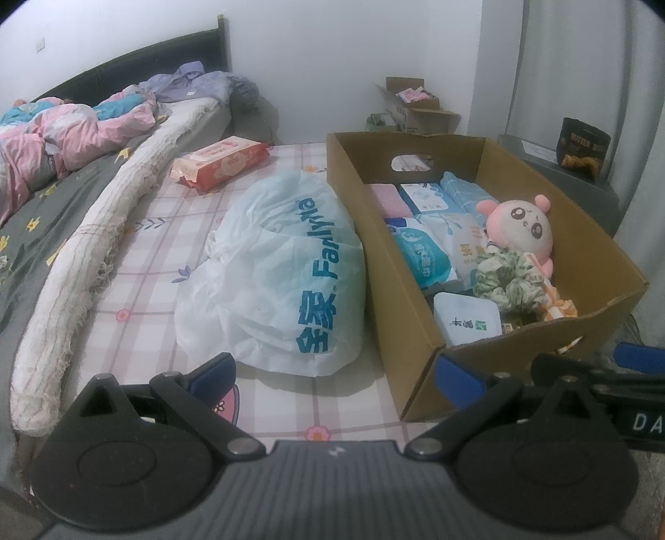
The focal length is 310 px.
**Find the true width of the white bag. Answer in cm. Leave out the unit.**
16.0

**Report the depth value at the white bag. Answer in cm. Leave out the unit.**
25.3

